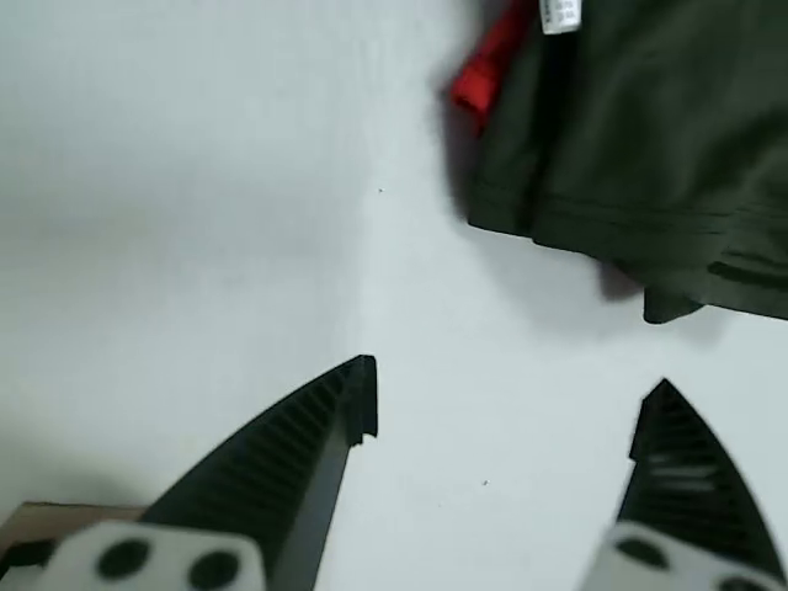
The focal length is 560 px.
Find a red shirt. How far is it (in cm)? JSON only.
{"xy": [485, 67], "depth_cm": 19.6}
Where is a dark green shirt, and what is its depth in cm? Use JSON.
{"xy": [639, 123], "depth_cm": 18.1}
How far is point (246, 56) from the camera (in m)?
0.195
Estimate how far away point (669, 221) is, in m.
0.186
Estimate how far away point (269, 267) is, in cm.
20.4
